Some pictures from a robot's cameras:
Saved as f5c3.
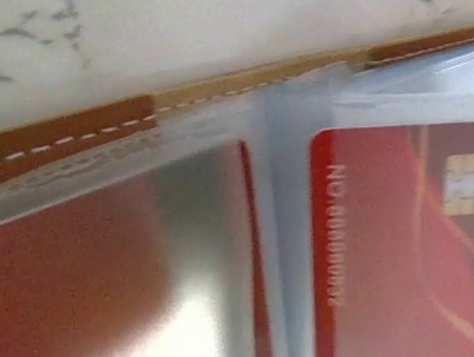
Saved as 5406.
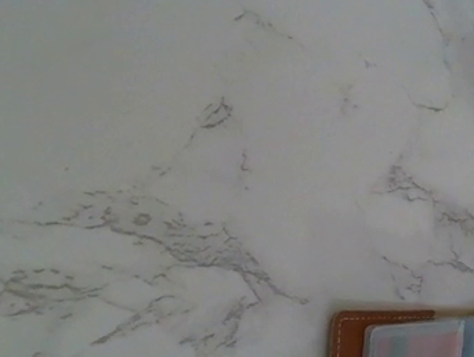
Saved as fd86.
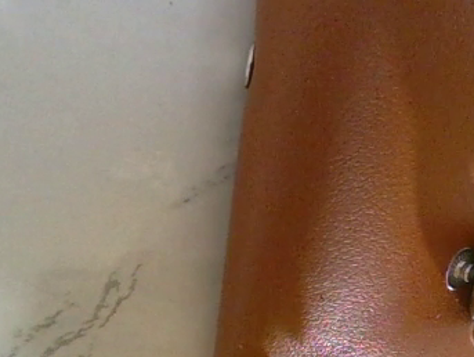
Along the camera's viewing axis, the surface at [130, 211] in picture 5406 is 17.9cm out.
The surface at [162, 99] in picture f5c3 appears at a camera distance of 8.1cm.
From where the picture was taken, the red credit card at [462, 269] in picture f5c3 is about 9.0cm away.
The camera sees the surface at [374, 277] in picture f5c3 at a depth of 9.0cm.
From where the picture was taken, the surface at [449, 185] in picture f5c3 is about 8.4cm away.
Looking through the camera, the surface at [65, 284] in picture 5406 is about 17.0cm away.
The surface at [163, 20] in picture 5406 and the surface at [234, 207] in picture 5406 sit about 6.7cm from each other.
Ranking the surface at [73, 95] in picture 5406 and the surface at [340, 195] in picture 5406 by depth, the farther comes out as the surface at [340, 195] in picture 5406.
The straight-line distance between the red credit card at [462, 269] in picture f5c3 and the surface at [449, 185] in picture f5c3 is 1.6cm.
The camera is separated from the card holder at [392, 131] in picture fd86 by 8.1cm.
